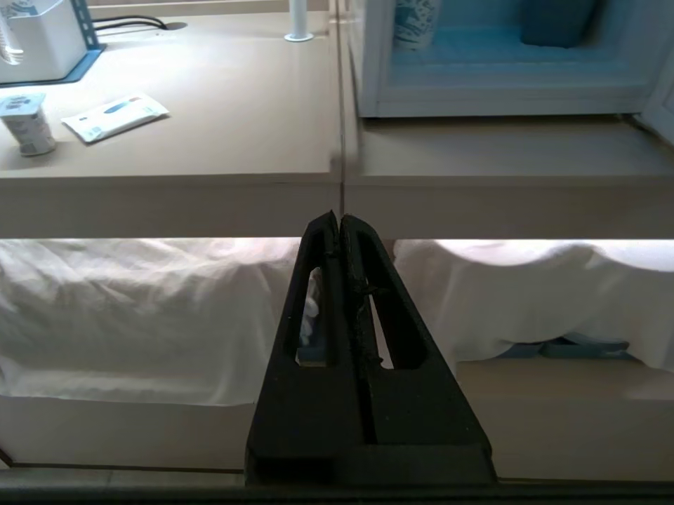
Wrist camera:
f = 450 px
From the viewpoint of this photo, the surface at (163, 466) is 1077 millimeters away.
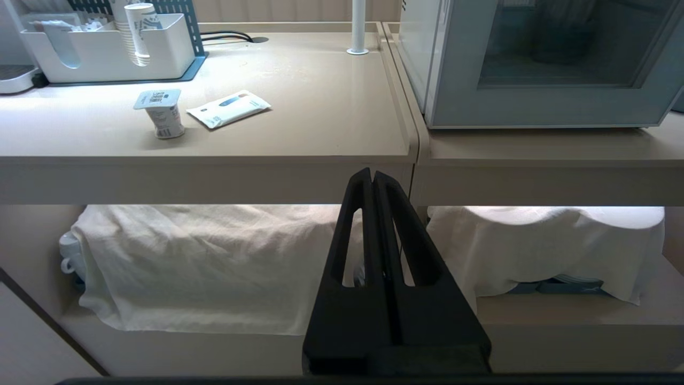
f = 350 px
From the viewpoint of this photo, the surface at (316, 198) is 563 millimeters away.
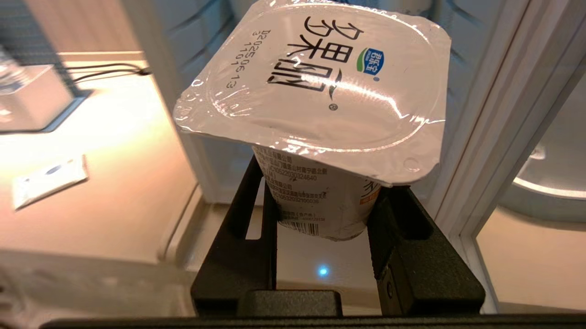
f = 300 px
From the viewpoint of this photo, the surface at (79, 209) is 518 millimeters away.
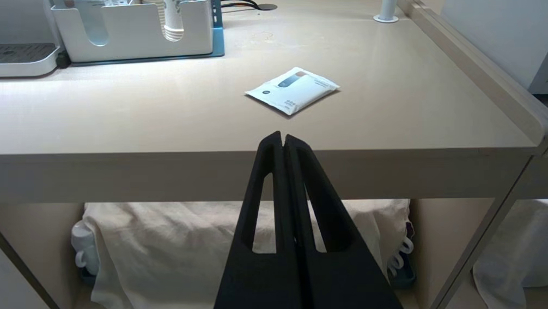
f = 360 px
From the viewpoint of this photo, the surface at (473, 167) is 490 millimeters away.
